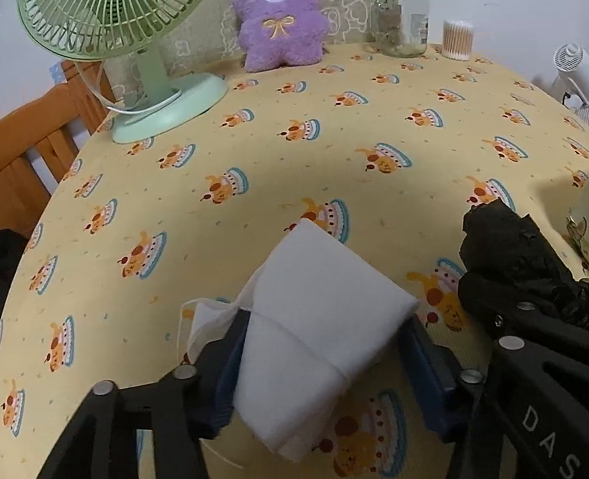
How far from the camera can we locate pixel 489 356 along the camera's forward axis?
0.337ft

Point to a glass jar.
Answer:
(402, 17)

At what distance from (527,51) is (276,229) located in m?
0.80

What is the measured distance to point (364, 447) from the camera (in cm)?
9.1

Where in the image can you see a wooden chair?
[13,165]

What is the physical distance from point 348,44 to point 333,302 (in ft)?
1.74

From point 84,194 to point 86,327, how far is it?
168 mm

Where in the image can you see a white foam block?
(323, 327)

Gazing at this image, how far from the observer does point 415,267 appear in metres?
0.14

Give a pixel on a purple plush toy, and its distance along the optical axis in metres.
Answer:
(278, 10), 0.325 metres

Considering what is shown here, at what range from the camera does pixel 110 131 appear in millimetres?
354

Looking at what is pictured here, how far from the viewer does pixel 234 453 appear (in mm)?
96

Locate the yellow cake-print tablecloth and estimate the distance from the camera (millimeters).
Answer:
[347,136], 229 millimeters

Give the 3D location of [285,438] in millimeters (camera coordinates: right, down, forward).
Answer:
(-5, 65, 80)

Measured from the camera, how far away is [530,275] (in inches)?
3.26

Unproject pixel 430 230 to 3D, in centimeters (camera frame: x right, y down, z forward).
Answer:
(7.7, -0.5, 15.4)

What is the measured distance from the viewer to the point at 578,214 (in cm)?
11.3

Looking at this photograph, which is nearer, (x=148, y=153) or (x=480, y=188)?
(x=480, y=188)

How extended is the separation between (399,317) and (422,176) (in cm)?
12.1

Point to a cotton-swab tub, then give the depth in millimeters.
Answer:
[457, 39], 359 millimeters

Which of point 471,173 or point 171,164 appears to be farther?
point 171,164

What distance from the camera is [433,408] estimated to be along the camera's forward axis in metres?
0.07

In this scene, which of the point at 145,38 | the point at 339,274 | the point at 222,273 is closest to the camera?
the point at 339,274
